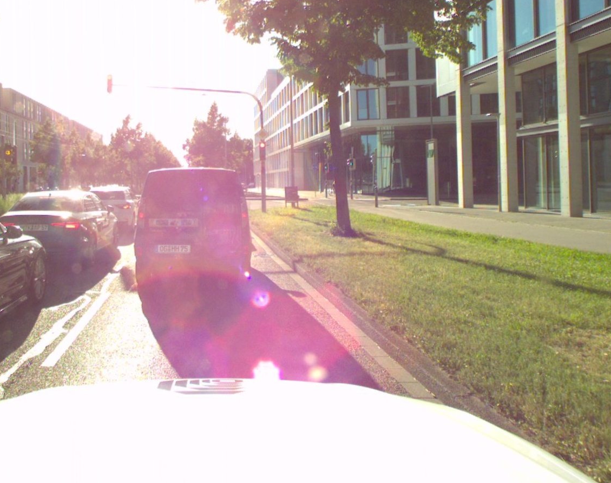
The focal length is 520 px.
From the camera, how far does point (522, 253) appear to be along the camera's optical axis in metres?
11.2

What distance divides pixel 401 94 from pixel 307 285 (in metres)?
45.0

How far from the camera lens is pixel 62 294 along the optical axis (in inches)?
269

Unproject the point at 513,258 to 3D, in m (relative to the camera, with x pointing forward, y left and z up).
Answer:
(10.20, -3.43, -0.23)

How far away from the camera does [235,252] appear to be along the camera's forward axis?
7639mm

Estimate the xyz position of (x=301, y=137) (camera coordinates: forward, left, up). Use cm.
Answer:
(7363, 104, 1440)

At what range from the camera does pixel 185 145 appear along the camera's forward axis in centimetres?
6682

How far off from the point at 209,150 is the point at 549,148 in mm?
44153

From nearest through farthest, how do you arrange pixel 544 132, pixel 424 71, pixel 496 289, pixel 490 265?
1. pixel 496 289
2. pixel 490 265
3. pixel 544 132
4. pixel 424 71

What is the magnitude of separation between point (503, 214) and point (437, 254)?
15.5 meters

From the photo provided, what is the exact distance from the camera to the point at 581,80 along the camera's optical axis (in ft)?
74.2

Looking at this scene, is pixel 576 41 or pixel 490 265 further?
pixel 576 41

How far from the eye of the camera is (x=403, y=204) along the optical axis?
34442 millimetres

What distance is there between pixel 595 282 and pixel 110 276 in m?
6.99

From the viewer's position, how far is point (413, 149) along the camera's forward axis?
182 ft

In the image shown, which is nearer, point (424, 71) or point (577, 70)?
point (577, 70)

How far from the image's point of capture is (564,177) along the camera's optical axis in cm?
2327

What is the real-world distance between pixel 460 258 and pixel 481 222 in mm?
11676

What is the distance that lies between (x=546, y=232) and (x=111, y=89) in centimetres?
1704

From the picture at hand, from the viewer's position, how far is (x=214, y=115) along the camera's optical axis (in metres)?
65.8

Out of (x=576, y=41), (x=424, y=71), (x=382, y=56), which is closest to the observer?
(x=382, y=56)

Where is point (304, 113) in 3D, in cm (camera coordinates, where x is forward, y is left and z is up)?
(7027, 52, 1691)

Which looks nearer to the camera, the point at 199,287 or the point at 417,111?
the point at 199,287
